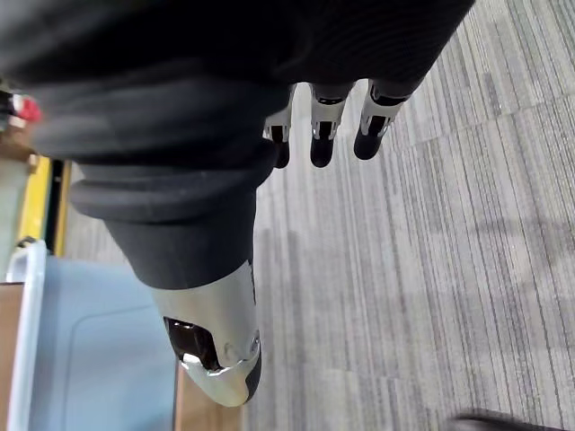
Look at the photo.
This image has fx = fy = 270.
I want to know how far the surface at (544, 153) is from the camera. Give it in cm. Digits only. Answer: 42.0
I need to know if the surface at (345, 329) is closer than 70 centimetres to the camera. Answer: yes
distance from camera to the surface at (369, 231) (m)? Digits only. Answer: 0.580
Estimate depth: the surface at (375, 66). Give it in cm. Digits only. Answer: 6.9
